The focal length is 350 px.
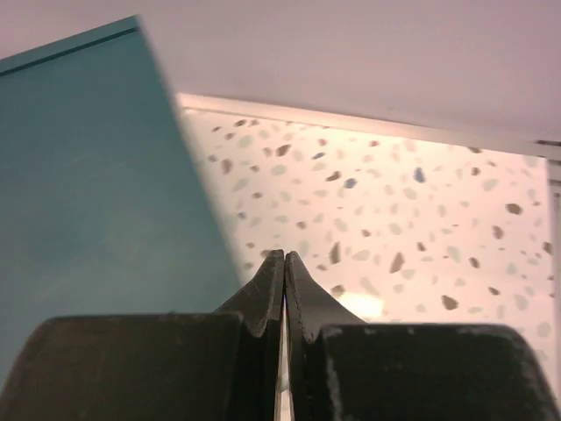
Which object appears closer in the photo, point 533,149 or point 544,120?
point 544,120

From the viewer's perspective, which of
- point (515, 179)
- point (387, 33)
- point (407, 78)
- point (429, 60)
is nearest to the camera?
point (387, 33)

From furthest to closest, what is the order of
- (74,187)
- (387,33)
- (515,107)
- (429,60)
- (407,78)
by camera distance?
(515,107), (407,78), (429,60), (387,33), (74,187)

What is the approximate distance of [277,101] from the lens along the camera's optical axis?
463mm

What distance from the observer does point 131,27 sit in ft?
0.957

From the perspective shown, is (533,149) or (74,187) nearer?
(74,187)

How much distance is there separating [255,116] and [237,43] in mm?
106

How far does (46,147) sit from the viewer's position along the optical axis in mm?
266

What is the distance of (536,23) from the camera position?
0.961ft

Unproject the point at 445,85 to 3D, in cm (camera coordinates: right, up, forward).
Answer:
(17.8, 14.7, 38.5)

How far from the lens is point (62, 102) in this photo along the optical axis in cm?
27.6

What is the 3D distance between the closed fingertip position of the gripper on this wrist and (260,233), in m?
0.268

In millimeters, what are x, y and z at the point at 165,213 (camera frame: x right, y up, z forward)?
(-91, 2, 256)

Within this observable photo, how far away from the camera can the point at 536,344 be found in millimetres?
389

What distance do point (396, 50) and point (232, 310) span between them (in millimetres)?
346

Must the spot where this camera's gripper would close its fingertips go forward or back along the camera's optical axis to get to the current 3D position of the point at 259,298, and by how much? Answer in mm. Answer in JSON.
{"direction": "back", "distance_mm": 59}

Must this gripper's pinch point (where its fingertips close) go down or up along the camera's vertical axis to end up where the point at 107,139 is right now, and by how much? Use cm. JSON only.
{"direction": "up", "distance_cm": 7.8}

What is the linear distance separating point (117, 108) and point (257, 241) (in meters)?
0.207

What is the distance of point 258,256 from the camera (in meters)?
0.409

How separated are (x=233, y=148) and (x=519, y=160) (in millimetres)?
374

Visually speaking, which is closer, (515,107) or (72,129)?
(72,129)

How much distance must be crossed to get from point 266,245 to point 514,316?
0.301 m

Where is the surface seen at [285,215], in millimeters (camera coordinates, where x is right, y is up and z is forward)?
(-3, 1, 422)

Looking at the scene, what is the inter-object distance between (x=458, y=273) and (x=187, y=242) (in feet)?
1.054

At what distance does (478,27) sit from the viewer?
30.5cm

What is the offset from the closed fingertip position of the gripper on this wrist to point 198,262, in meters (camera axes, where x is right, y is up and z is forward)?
(-0.062, -0.016, 0.098)

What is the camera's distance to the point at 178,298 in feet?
0.789
